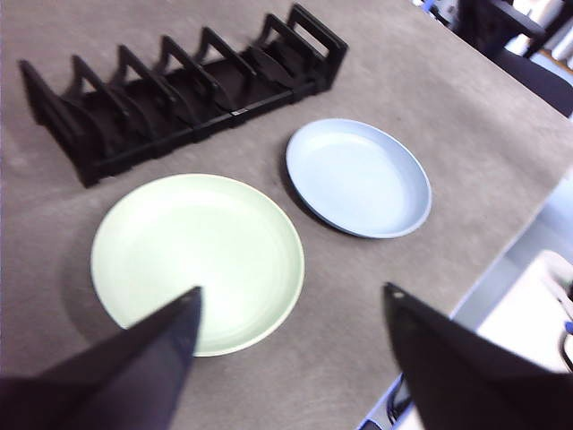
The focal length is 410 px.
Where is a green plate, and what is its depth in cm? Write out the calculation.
Position in the image: (197, 259)
Edges: (101, 224), (298, 299)
Apparent size = sqrt((298 - 101)^2 + (299 - 224)^2) = 211 px
True size ≈ 20.1 cm
Distance from the camera = focal length * true size / apparent size = 410 * 20.1 / 211 = 39.1 cm
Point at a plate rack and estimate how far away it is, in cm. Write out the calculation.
Position in the image: (183, 84)
Edges: (44, 125), (340, 65)
Apparent size = sqrt((340 - 44)^2 + (125 - 65)^2) = 302 px
True size ≈ 40.6 cm
Distance from the camera = focal length * true size / apparent size = 410 * 40.6 / 302 = 55.1 cm
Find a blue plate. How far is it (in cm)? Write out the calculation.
Position in the image: (358, 176)
Edges: (288, 144), (428, 214)
Apparent size = sqrt((428 - 288)^2 + (214 - 144)^2) = 157 px
True size ≈ 20.1 cm
Distance from the camera = focal length * true size / apparent size = 410 * 20.1 / 157 = 52.5 cm
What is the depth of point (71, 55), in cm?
53.9
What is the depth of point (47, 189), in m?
0.419
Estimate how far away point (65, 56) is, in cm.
53.4
